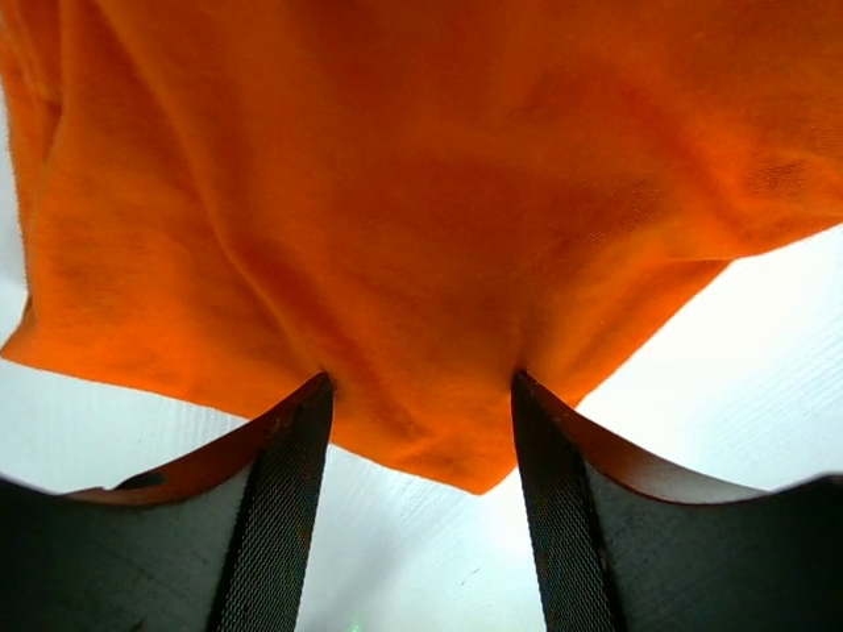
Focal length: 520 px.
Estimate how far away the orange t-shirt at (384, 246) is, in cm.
11.5
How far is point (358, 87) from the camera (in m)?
0.093
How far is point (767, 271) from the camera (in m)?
0.144
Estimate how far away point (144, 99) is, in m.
0.098
